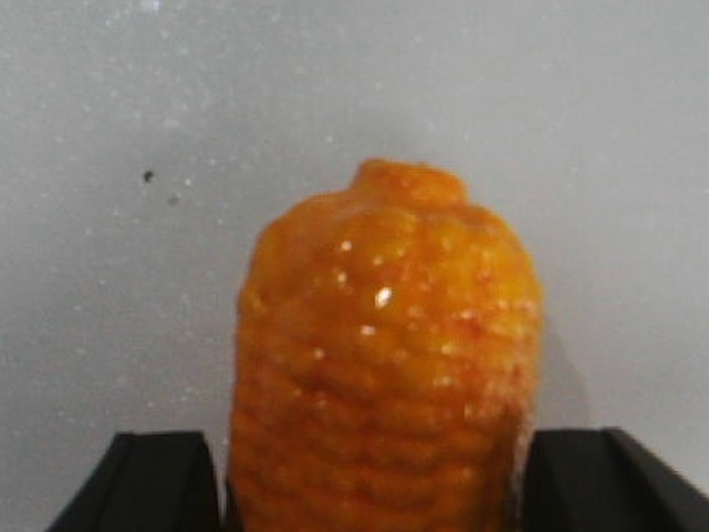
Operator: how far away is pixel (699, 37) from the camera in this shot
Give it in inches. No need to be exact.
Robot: Pixel (699, 37) sits about 6 inches away.
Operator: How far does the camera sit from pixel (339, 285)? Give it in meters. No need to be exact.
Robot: That's 0.10 meters.
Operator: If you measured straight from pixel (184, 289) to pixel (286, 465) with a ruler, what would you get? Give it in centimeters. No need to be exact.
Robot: My estimate is 6 centimeters.
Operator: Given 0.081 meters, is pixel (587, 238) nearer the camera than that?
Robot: No.
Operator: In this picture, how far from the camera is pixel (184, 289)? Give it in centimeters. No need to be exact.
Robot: The depth is 15 centimeters.
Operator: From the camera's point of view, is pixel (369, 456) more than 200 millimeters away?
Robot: No.
